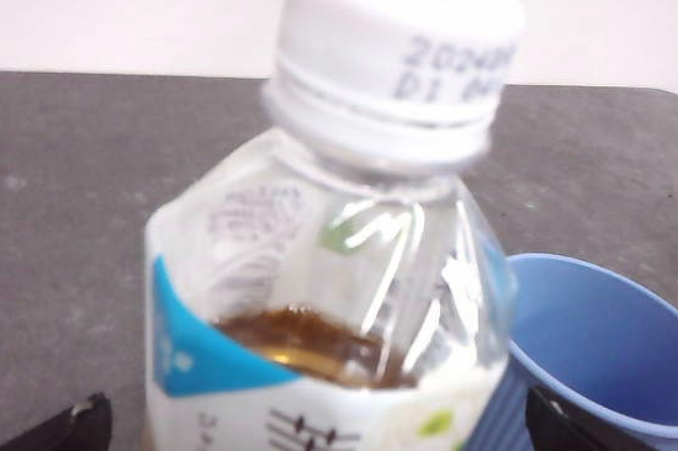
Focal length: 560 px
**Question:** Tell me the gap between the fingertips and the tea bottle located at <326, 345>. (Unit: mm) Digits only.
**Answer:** 39

